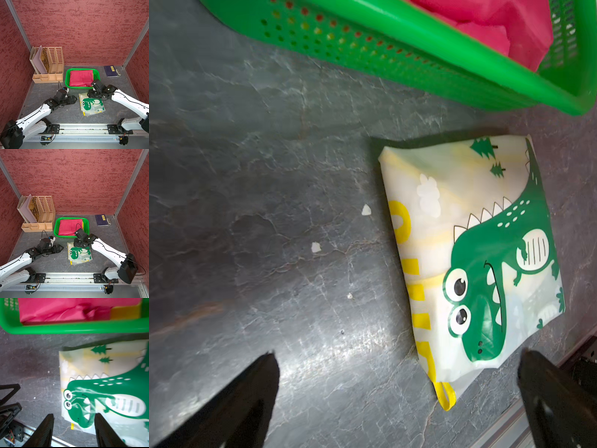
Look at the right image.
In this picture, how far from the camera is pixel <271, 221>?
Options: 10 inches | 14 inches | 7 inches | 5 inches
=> 7 inches
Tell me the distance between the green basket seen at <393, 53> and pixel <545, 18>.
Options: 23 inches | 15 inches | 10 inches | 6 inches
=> 6 inches
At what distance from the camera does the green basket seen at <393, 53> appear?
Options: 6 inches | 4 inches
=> 6 inches
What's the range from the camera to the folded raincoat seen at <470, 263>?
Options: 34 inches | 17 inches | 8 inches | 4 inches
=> 8 inches
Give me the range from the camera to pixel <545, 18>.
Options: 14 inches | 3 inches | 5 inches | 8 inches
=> 8 inches
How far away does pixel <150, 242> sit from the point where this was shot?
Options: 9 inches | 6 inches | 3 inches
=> 6 inches
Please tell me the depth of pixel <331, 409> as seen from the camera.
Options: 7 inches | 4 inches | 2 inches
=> 7 inches
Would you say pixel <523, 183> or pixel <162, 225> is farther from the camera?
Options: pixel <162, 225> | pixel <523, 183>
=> pixel <523, 183>
